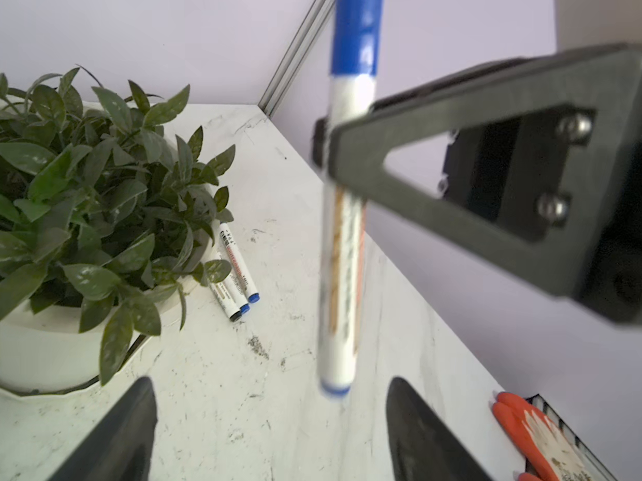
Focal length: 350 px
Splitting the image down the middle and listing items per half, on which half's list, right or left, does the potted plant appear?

Left.

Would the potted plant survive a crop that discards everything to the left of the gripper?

No.

